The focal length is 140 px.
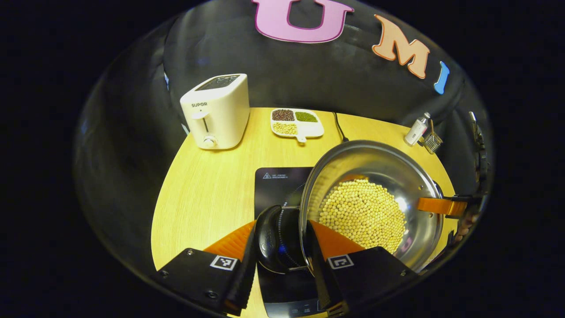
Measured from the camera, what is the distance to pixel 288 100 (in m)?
0.475

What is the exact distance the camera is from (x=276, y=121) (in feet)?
1.304

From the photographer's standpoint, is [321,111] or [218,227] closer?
[218,227]

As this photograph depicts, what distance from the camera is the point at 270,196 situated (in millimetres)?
208

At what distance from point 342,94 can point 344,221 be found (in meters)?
0.481

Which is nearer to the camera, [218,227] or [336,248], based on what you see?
[336,248]

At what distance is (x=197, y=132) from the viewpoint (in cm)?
26.1

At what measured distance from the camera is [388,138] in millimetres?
444

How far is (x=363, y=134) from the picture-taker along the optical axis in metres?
0.432

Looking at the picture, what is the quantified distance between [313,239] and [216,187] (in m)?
0.219

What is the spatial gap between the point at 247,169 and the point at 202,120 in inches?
5.93

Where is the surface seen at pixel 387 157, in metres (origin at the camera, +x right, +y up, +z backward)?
(0.179, 0.007, -0.194)

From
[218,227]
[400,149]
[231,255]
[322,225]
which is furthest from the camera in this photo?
[400,149]

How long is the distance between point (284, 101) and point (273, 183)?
38.6cm

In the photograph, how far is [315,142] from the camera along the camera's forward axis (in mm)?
372

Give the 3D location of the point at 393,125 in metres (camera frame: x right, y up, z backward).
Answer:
(0.557, 0.205, -0.528)

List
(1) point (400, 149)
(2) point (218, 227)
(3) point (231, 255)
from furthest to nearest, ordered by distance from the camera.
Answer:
1. (1) point (400, 149)
2. (2) point (218, 227)
3. (3) point (231, 255)

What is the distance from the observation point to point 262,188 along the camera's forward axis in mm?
216

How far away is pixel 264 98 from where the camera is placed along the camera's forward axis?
0.458 m

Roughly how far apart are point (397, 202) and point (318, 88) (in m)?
0.454

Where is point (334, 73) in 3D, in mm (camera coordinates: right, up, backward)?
(172, 336, -365)

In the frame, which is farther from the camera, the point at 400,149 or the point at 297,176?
the point at 400,149

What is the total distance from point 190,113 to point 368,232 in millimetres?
391
